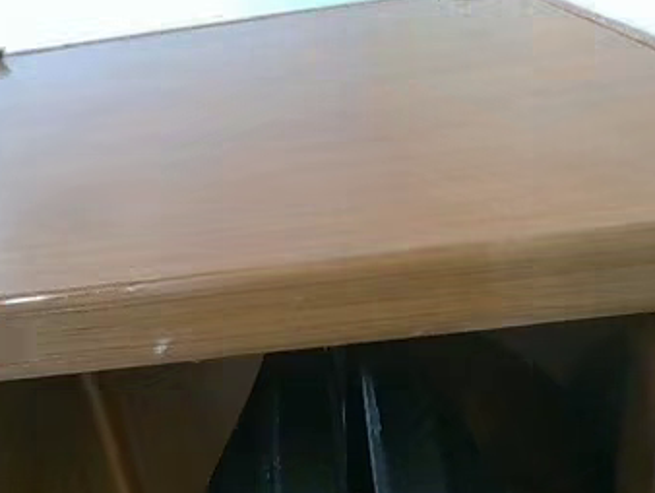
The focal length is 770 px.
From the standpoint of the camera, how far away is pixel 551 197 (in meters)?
0.090

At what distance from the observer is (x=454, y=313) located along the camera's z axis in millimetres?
85

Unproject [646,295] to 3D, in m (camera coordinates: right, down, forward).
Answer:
(0.038, 0.006, 0.093)

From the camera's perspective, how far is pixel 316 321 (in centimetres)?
8.4

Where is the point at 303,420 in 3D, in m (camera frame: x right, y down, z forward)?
(-0.003, 0.020, 0.086)

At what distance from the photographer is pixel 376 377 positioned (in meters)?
0.092

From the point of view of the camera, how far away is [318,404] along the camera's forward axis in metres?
0.089

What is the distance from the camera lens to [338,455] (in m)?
0.081

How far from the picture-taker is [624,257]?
0.094m

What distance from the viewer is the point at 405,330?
0.084 metres

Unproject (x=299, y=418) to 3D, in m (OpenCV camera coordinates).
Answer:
(-0.003, 0.020, 0.087)

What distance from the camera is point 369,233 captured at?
0.282 ft
